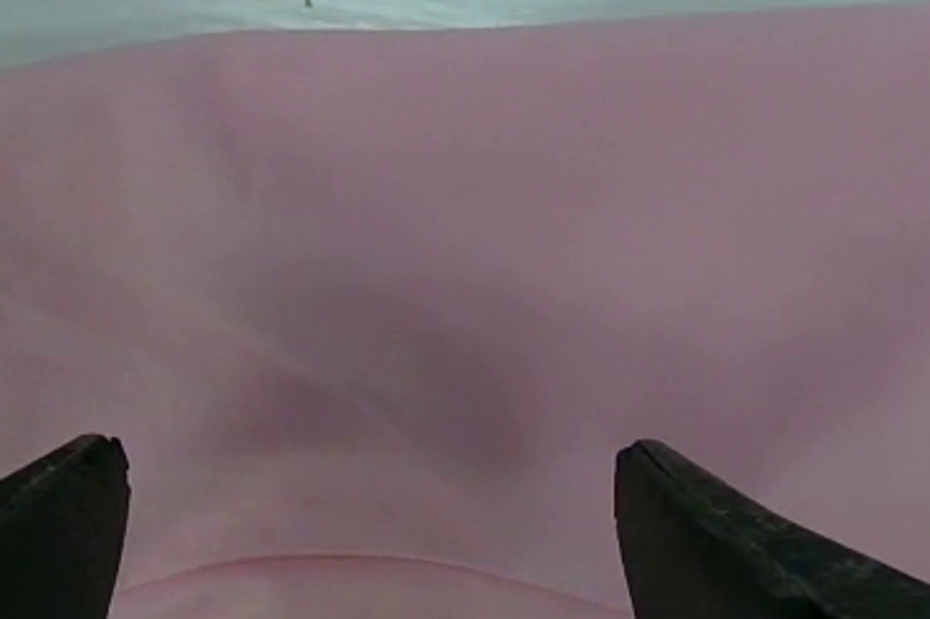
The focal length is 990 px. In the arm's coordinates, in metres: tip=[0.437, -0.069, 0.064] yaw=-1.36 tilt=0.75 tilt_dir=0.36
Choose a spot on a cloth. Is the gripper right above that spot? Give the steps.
Cloth: pixel (370, 286)
Where the gripper would land: (409, 401)
Offset right in the image ≈ -0.007 m
Offset up in the image ≈ 0.022 m
Image right, in the arm's axes = (cos(yaw), sin(yaw)) = (cos(-1.36), sin(-1.36)) = (0.209, -0.978)
Image up, in the arm's axes = (-sin(yaw), cos(yaw)) = (0.978, 0.209)
Move = offset right * image right + offset up * image up = -0.007 * (0.209, -0.978) + 0.022 * (0.978, 0.209) = (0.020, 0.011) m
Goal = tip + move = (0.437, -0.069) + (0.020, 0.011) = (0.457, -0.058) m
Length of the move = sqrt(0.020^2 + 0.011^2) = 0.023 m
Lined up (within 0.02 m)? 0.023 >= 0.02, so no
